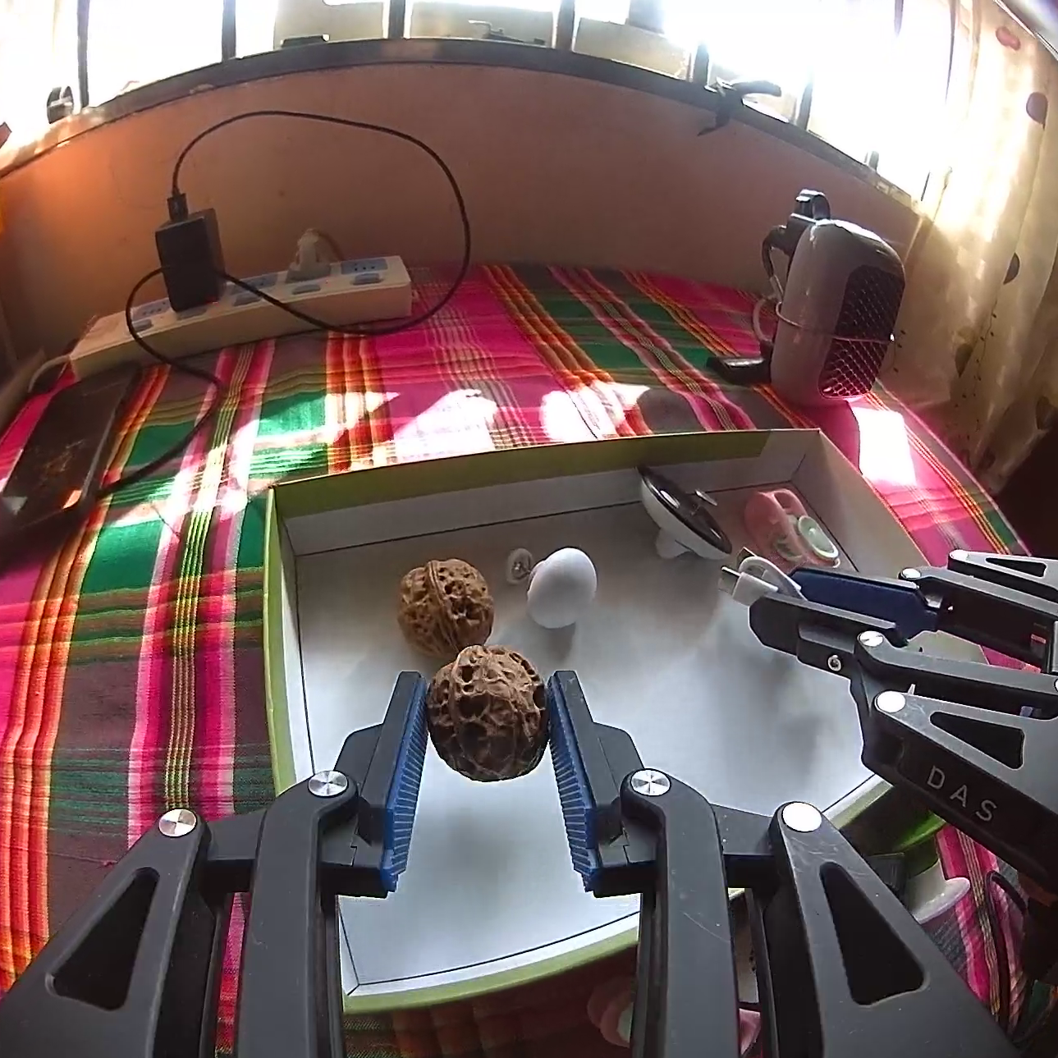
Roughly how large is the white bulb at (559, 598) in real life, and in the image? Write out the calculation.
True size ≈ 2.6 cm
Opposite edges: (552, 629), (572, 548)
Size in the image = √((572 - 552)² + (629 - 548)²) = 83 px
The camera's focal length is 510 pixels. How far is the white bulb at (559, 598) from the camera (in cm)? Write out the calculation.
Depth = focal length × true size / size in the image = 510 × 2.6 / 83 = 16.0 cm
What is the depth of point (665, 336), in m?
0.333
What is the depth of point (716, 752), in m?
0.139
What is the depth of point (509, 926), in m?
0.105
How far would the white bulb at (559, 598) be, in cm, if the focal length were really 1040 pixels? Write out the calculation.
Depth = focal length × true size / size in the image = 1040 × 2.6 / 83 = 32.6 cm
